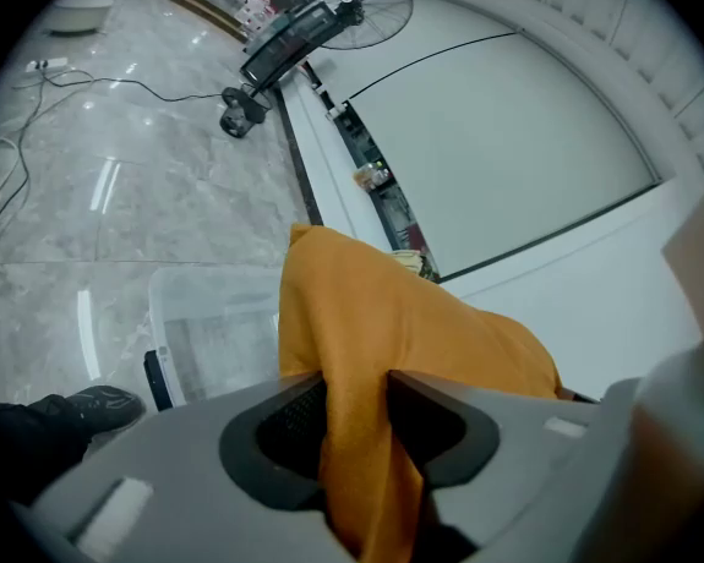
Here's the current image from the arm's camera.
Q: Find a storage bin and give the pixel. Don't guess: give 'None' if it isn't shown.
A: [212, 328]
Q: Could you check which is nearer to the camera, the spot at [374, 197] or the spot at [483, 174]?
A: spot at [483, 174]
